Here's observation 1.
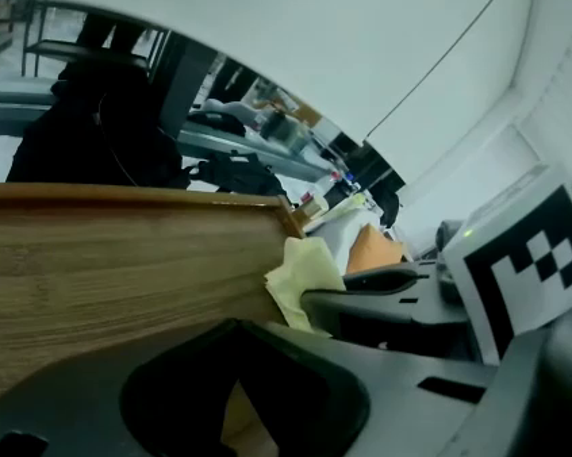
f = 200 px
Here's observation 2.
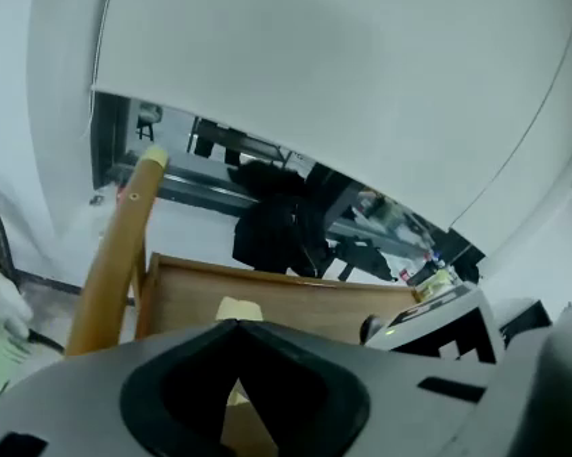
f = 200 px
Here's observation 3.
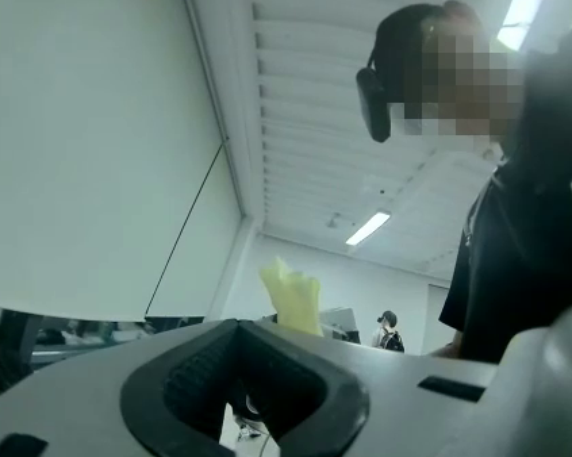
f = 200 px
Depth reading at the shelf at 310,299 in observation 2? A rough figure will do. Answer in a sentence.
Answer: Its depth is about 340 millimeters.
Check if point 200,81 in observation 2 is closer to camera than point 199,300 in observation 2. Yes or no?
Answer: no
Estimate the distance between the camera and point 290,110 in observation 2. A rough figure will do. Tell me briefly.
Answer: 483 millimeters or so.
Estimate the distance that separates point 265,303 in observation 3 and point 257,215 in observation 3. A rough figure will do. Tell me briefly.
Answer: ~1597 millimeters
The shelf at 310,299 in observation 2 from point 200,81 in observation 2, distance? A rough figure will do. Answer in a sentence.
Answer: I get 509 millimeters.
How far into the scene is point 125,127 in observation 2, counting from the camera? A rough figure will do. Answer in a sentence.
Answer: The depth is 572 millimeters.
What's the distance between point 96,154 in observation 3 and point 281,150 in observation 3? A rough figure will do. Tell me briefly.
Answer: Best guess: 2092 millimeters.
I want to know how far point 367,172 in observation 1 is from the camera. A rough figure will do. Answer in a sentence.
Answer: The depth is 1732 millimeters.
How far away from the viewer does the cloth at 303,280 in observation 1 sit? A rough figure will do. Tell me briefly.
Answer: Maybe 176 millimeters.
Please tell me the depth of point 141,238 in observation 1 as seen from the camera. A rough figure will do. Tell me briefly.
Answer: Roughly 117 millimeters.
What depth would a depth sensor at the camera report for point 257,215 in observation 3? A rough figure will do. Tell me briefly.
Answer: Approximately 3599 millimeters.
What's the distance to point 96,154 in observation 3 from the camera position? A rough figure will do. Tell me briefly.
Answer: Around 579 millimeters.
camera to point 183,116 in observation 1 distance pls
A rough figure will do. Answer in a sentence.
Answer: It's roughly 454 millimeters from the lens.
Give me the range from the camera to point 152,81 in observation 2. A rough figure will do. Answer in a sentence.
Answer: That's 335 millimeters.
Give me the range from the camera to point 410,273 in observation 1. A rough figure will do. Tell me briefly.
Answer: Approximately 151 millimeters.
